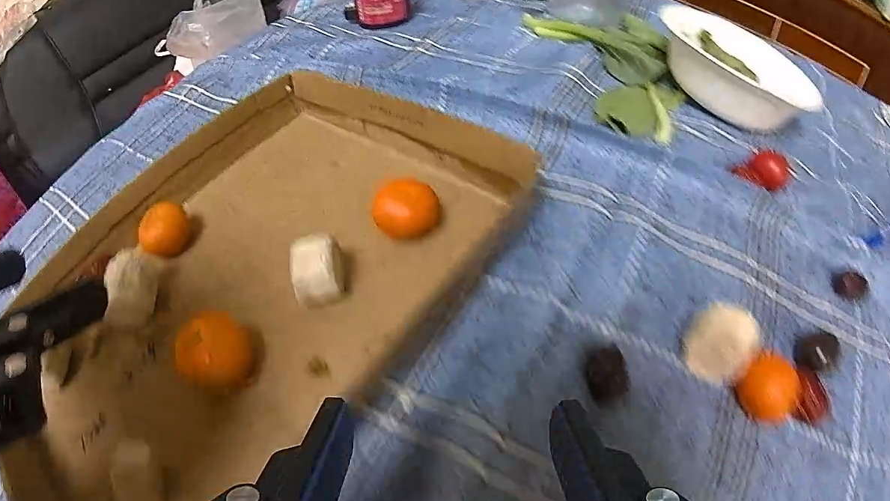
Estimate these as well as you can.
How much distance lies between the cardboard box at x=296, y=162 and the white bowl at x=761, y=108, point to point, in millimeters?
They're about 339mm apart.
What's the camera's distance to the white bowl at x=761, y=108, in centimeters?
The camera is 26.5cm from the white bowl at x=761, y=108.
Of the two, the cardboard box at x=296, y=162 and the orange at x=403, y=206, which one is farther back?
I think the cardboard box.
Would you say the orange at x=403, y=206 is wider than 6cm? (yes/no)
No.
